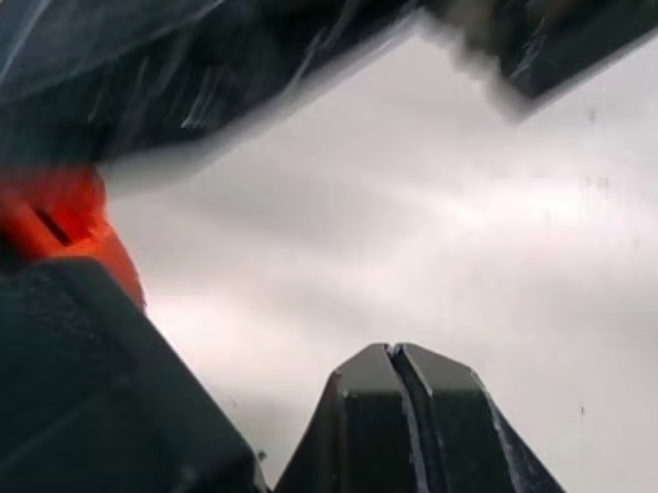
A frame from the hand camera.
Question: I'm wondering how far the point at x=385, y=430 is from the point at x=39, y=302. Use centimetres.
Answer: 4.3 cm

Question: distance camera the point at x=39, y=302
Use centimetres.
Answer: 8.5 cm

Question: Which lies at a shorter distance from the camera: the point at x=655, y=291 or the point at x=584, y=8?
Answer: the point at x=584, y=8

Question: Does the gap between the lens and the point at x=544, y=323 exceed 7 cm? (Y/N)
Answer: Y

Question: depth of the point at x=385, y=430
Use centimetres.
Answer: 6.9 cm

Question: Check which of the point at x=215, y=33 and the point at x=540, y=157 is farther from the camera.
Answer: the point at x=540, y=157

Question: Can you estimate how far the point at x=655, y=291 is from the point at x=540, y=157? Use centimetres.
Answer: 4.1 cm

